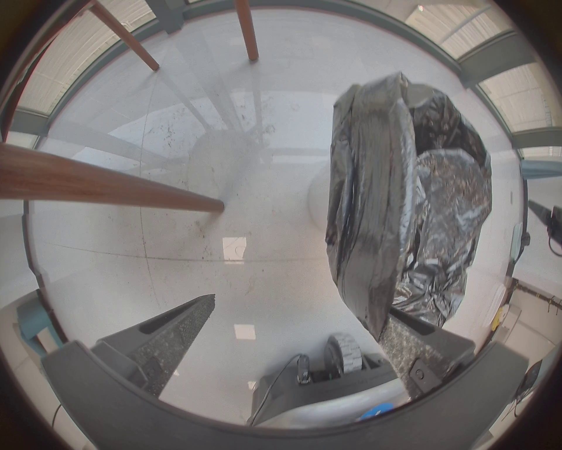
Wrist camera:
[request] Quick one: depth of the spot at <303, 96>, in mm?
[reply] Looks like 305 mm.
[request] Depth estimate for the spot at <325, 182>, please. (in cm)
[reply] It's 33.3 cm away.
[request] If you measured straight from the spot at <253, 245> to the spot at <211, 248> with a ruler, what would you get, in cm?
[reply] That's roughly 10.2 cm.
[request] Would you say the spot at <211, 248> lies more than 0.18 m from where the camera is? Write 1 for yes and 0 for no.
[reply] 1
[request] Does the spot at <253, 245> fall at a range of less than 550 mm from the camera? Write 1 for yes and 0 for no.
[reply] 1
